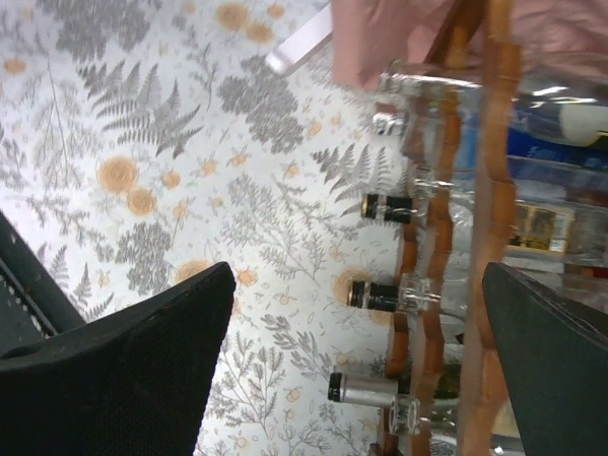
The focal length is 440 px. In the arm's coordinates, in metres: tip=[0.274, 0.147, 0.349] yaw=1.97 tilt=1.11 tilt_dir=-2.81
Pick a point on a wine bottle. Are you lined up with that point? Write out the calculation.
Wine bottle: pixel (578, 121)
Where the gripper would land, going straight down: (319, 305)
Error right in the image ≈ 0.217 m
Error up in the image ≈ 0.154 m
Image right, in the arm's axes = (cos(yaw), sin(yaw)) = (cos(1.97), sin(1.97)) = (-0.389, 0.921)
Image up, in the arm's axes = (-sin(yaw), cos(yaw)) = (-0.921, -0.389)
Move = error right × image right + error up × image up = 0.217 × (-0.389, 0.921) + 0.154 × (-0.921, -0.389) = (-0.226, 0.140) m
New position = tip + move = (0.274, 0.147) + (-0.226, 0.140) = (0.048, 0.287) m
Length of the move = √((-0.226)² + 0.140²) = 0.266 m
Lined up (within 0.02 m)? 0.266 ≥ 0.02, so no
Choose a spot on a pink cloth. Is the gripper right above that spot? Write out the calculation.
Pink cloth: pixel (385, 19)
Where the gripper would land, going straight down: (319, 305)
Error right in the image ≈ 0.053 m
Error up in the image ≈ 0.271 m
Image right, in the arm's axes = (cos(yaw), sin(yaw)) = (cos(1.97), sin(1.97)) = (-0.389, 0.921)
Image up, in the arm's axes = (-sin(yaw), cos(yaw)) = (-0.921, -0.389)
Move = error right × image right + error up × image up = 0.053 × (-0.389, 0.921) + 0.271 × (-0.921, -0.389) = (-0.270, -0.057) m
New position = tip + move = (0.274, 0.147) + (-0.270, -0.057) = (0.004, 0.090) m
Length of the move = √((-0.270)² + (-0.057)²) = 0.276 m
Lined up (within 0.02 m)? 0.276 ≥ 0.02, so no
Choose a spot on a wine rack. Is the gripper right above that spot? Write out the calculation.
Wine rack: pixel (496, 187)
Where the gripper would land, going straight down: (319, 305)
Error right in the image ≈ 0.093 m
Error up in the image ≈ 0.061 m
Image right, in the arm's axes = (cos(yaw), sin(yaw)) = (cos(1.97), sin(1.97)) = (-0.389, 0.921)
Image up, in the arm's axes = (-sin(yaw), cos(yaw)) = (-0.921, -0.389)
Move = error right × image right + error up × image up = 0.093 × (-0.389, 0.921) + 0.061 × (-0.921, -0.389) = (-0.092, 0.062) m
New position = tip + move = (0.274, 0.147) + (-0.092, 0.062) = (0.182, 0.209) m
Length of the move = √((-0.092)² + 0.062²) = 0.111 m
Lined up (within 0.02 m)? 0.111 ≥ 0.02, so no
